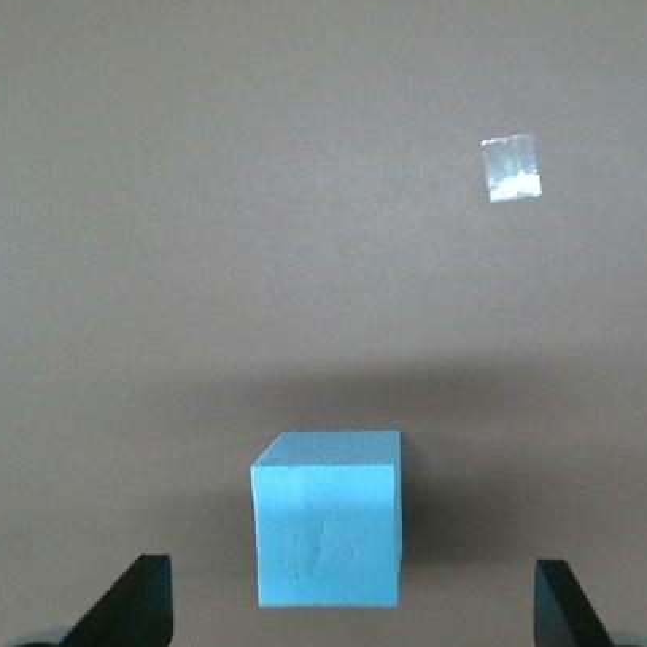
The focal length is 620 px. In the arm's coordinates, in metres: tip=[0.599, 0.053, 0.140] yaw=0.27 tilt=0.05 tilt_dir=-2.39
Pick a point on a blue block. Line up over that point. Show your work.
Blue block: at (323, 485)
Where the gripper would land: (378, 467)
Error right in the image ≈ -0.023 m
Error up in the image ≈ -0.007 m
Image right, in the arm's axes = (cos(yaw), sin(yaw)) = (cos(0.27), sin(0.27)) = (0.964, 0.267)
Image up, in the arm's axes = (-sin(yaw), cos(yaw)) = (-0.267, 0.964)
Move = error right · image right + error up · image up = -0.023 · (0.964, 0.267) + (-0.007) · (-0.267, 0.964) = (-0.020, -0.013) m
Goal = tip + move = (0.599, 0.053) + (-0.020, -0.013) = (0.579, 0.040) m
Distance to move = √((-0.020)² + (-0.013)²) = 0.024 m
Lined up before the move (within 0.02 m)? 0.024 ≥ 0.02, so no
